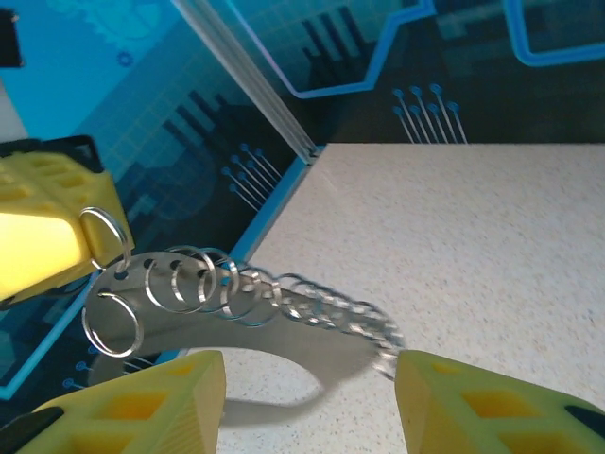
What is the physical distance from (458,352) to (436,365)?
44.0 cm

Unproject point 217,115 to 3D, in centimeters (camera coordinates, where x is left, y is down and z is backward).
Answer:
(19.2, -25.6, -82.3)

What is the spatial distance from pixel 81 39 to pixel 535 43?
705 mm

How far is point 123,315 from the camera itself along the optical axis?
12.5 cm

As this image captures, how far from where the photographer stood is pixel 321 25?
0.623 meters

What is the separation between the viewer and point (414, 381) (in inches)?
3.09

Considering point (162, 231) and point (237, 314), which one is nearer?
point (237, 314)

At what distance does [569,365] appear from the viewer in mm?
395

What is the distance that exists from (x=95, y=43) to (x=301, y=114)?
17.26 inches

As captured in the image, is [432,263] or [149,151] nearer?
[432,263]

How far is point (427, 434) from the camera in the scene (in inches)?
2.78

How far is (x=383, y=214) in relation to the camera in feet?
2.233

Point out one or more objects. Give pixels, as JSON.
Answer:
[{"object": "keyring", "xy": [232, 285]}]

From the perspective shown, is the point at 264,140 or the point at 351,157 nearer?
the point at 351,157

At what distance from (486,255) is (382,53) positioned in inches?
14.22

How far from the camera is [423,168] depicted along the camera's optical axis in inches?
27.11

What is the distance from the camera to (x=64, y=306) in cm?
68.8

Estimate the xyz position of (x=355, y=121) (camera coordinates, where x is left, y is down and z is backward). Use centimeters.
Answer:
(-11.2, -23.4, -79.3)
